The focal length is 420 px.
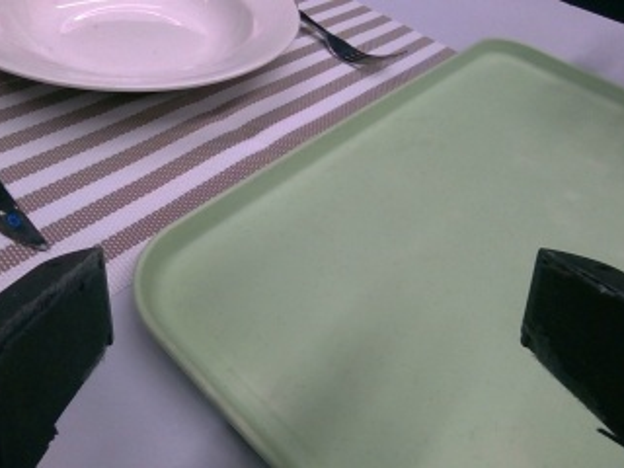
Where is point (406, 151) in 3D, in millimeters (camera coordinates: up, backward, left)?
(49, -258, -56)

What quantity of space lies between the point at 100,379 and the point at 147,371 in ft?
0.051

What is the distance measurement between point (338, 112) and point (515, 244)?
13.2cm

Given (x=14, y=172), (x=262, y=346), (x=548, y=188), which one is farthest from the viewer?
(x=548, y=188)

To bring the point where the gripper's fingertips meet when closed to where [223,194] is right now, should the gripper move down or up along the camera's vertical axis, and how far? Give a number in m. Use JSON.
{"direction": "up", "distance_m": 0.026}

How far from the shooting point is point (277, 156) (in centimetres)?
23.5

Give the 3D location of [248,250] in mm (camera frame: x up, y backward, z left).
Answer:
(-7, -187, 28)

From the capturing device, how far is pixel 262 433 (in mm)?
139

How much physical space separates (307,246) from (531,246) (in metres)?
0.118

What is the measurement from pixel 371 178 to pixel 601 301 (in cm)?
16.6

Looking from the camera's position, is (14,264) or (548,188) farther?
(548,188)

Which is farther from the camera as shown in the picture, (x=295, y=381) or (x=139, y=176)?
(x=139, y=176)

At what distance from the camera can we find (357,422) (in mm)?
148

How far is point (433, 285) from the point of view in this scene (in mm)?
196

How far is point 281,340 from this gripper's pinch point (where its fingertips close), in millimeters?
60

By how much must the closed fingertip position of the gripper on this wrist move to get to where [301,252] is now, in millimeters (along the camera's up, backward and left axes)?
(-1, -78, 6)

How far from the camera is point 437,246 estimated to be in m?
0.212

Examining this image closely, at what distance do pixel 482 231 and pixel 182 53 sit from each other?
0.214 meters

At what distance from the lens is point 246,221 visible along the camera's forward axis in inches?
7.76

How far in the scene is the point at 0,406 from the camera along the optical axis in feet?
0.168

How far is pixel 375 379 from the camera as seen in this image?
16.0 centimetres

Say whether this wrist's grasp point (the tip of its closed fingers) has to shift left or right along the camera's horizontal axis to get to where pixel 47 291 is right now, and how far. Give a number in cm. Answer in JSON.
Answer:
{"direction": "left", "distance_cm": 4.2}

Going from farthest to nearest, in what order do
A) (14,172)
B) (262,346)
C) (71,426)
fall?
(14,172)
(262,346)
(71,426)

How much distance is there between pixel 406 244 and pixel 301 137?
9.1 cm

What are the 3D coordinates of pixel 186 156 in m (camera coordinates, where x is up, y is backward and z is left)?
(0.041, -0.221, 0.067)

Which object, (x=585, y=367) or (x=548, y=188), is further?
(x=548, y=188)

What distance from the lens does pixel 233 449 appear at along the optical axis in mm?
137
